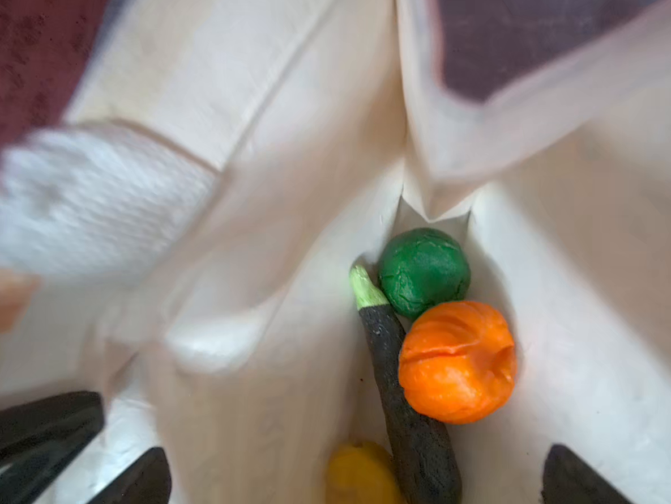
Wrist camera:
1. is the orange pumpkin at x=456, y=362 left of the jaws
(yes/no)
no
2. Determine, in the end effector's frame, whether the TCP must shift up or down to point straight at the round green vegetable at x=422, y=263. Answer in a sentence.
For pointing at the round green vegetable at x=422, y=263, the required vertical shift in the end effector's frame is down.
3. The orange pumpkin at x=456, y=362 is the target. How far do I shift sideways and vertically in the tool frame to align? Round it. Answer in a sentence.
The alignment correction needed for the orange pumpkin at x=456, y=362 in the gripper's frame is 6 centimeters to the right and 6 centimeters down.
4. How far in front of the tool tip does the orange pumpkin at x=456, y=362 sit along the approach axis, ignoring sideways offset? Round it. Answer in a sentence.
Only counting the approach direction, the orange pumpkin at x=456, y=362 is forward of the fingertip plane by 11 centimeters.
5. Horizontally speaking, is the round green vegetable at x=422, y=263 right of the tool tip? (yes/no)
yes
